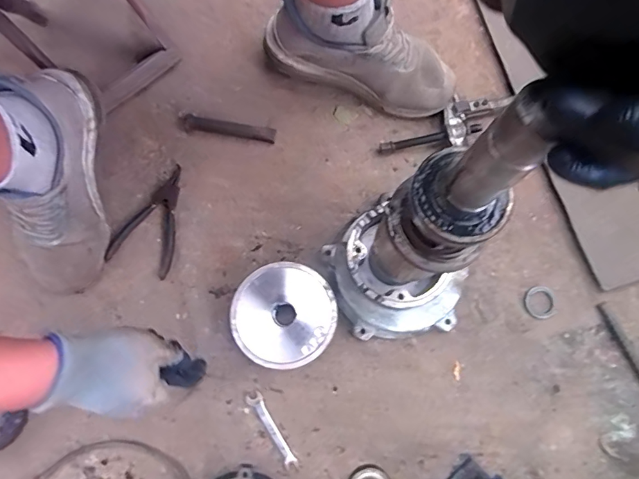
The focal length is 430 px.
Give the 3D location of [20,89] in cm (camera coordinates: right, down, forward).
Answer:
(-34.6, -17.4, 51.8)

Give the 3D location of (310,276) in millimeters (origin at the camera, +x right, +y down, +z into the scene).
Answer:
(-12, 50, 600)

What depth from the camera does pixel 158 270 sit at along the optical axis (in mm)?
656

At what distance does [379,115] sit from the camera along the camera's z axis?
0.700 meters

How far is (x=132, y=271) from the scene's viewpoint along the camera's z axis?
662 mm

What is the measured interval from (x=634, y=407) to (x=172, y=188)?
2.484ft

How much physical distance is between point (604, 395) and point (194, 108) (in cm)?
75.9

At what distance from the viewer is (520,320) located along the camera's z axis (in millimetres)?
632

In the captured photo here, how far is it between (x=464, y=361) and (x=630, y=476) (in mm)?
276

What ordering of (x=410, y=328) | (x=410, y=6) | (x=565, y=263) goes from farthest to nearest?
(x=410, y=6)
(x=565, y=263)
(x=410, y=328)

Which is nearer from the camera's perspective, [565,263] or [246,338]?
[246,338]

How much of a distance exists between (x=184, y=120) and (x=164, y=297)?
279mm

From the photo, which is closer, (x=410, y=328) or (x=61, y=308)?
(x=410, y=328)

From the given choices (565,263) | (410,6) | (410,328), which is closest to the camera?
(410,328)

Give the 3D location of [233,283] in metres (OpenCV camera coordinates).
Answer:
(-0.127, 0.065, 0.654)

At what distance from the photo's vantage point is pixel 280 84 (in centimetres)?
71.5

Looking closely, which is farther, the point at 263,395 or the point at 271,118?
the point at 271,118

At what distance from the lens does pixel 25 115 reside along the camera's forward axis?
1.683 ft

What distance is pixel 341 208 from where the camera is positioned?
674 mm

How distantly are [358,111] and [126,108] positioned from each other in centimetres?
37.4

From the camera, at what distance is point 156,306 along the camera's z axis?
652mm

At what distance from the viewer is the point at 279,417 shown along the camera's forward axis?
24.24 inches

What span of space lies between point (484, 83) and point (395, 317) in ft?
1.374
